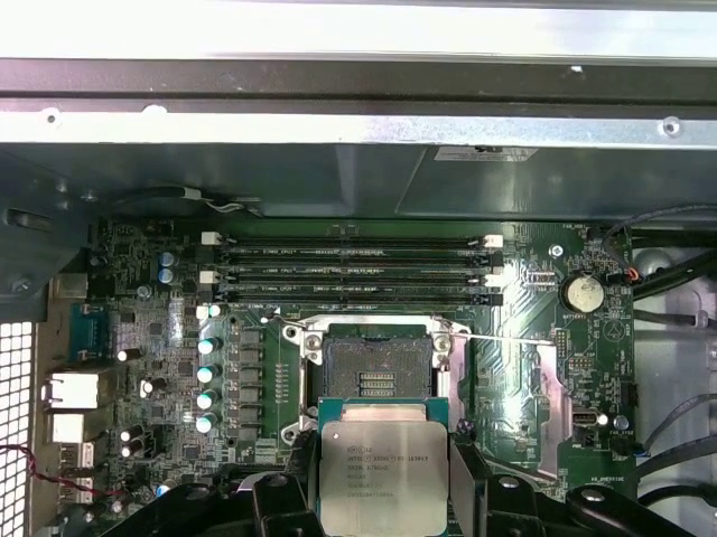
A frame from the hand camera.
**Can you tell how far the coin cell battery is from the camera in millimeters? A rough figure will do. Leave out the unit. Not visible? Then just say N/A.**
241

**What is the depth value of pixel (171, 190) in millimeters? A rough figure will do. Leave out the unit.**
195

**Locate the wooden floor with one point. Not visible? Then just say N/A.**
N/A

